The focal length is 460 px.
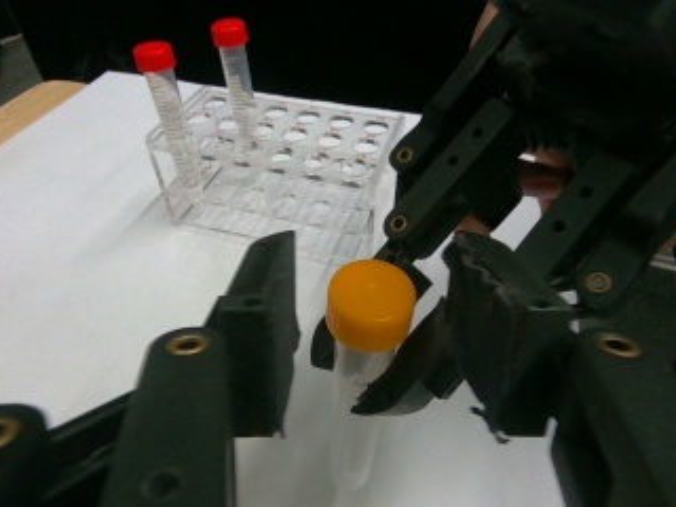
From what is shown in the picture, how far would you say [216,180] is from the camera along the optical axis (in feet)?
1.003

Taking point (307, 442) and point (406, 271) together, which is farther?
point (307, 442)

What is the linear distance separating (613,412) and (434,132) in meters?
0.107

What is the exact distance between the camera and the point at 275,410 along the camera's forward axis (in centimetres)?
8.5

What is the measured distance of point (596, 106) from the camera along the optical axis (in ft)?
0.386

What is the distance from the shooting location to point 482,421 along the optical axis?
0.236m

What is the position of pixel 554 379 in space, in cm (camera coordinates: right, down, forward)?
(3.4, 2.0, 7.3)

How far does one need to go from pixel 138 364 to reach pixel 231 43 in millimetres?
202

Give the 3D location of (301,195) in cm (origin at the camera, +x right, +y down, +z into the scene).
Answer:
(-2.3, -3.7, 28.9)

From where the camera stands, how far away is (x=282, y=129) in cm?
30.3

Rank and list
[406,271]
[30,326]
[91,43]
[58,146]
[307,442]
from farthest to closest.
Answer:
[91,43]
[58,146]
[30,326]
[307,442]
[406,271]

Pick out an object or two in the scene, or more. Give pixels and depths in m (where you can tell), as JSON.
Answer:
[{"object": "orange cap", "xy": [370, 305], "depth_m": 0.104}, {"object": "clear plastic rack", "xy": [307, 180]}, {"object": "tube", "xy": [355, 421]}]

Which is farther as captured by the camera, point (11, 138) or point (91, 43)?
point (91, 43)

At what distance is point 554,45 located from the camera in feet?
0.416

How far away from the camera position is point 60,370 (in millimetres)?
256

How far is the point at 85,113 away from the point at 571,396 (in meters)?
0.513

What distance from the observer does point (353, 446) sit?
0.156 meters

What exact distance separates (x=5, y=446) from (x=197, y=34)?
4.031 ft
